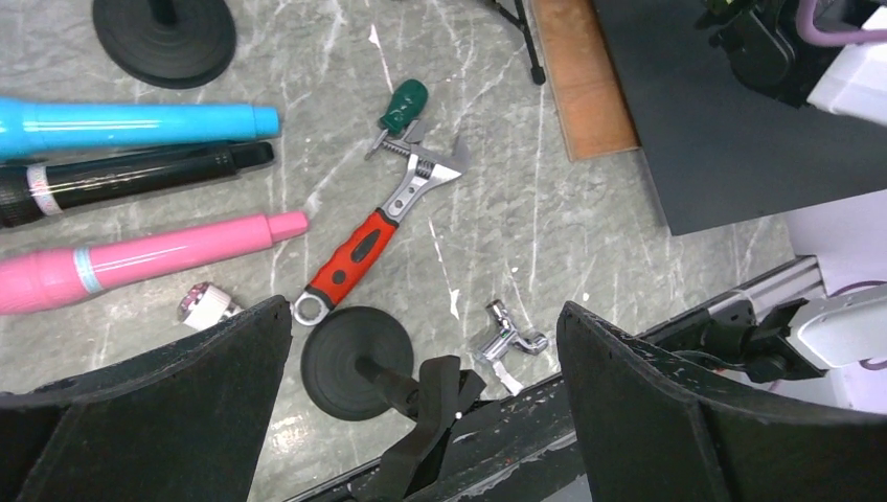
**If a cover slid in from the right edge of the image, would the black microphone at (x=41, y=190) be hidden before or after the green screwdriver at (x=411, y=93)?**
After

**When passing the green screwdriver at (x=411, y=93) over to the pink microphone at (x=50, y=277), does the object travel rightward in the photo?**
No

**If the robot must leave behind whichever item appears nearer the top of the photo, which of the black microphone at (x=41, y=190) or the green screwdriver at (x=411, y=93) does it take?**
The black microphone

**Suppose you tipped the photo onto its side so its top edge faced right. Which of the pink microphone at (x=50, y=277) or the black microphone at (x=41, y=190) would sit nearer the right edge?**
The black microphone

